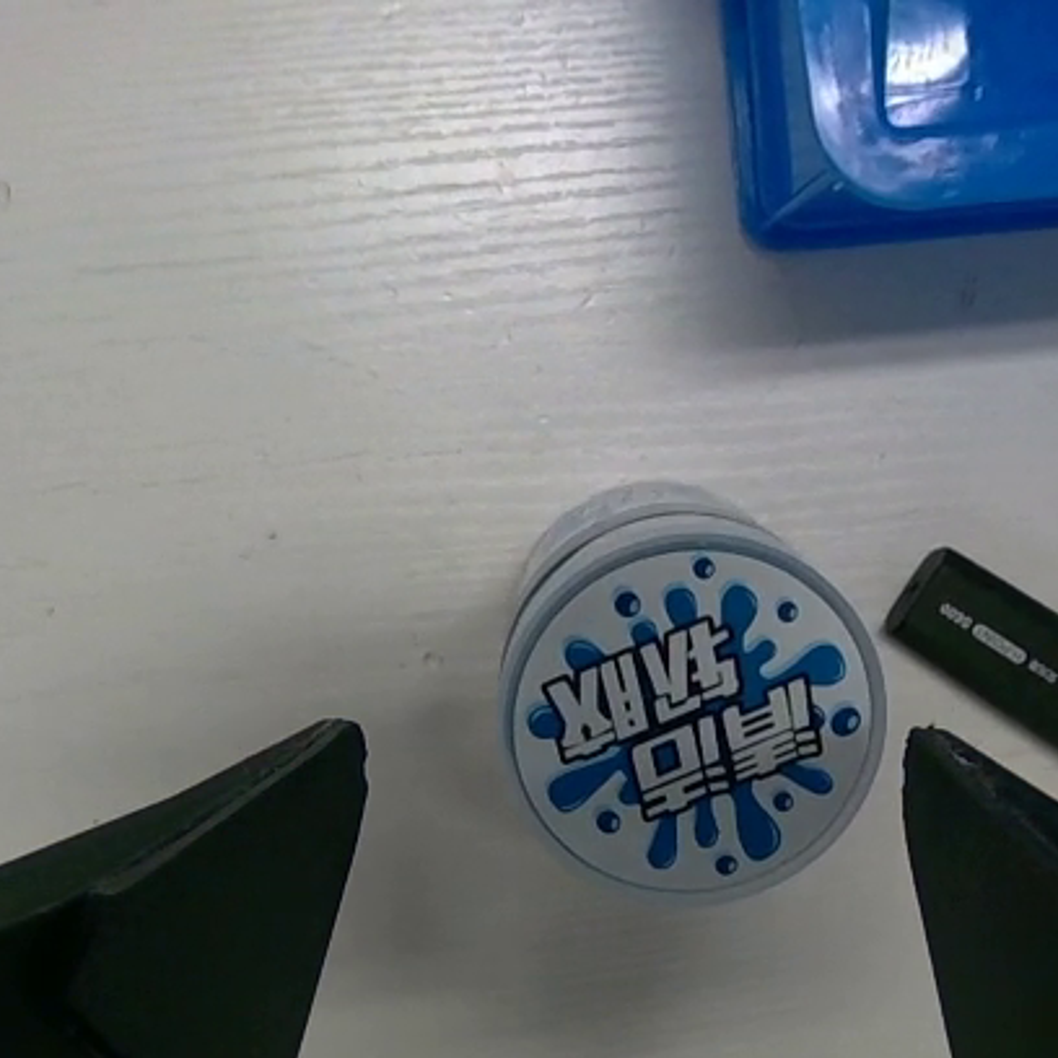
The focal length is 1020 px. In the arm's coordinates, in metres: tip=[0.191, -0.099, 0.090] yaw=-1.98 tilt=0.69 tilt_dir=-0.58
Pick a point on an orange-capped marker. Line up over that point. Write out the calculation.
Orange-capped marker: pixel (999, 641)
Going straight down, the gripper lands at: (620, 719)
Offset right in the picture ≈ 0.089 m
Offset up in the picture ≈ -0.003 m
Picture right, in the arm's axes = (cos(yaw), sin(yaw)) = (cos(-1.98), sin(-1.98)) = (-0.398, -0.917)
Picture up, in the arm's axes = (-sin(yaw), cos(yaw)) = (0.917, -0.398)
Move = offset right · picture right + offset up · picture up = 0.089 · (-0.398, -0.917) + (-0.003) · (0.917, -0.398) = (-0.038, -0.080) m
Target = tip + move = (0.191, -0.099) + (-0.038, -0.080) = (0.153, -0.179) m
Distance to move = √((-0.038)² + (-0.080)²) = 0.089 m
Lined up before the move (within 0.02 m)? 0.089 ≥ 0.02, so no
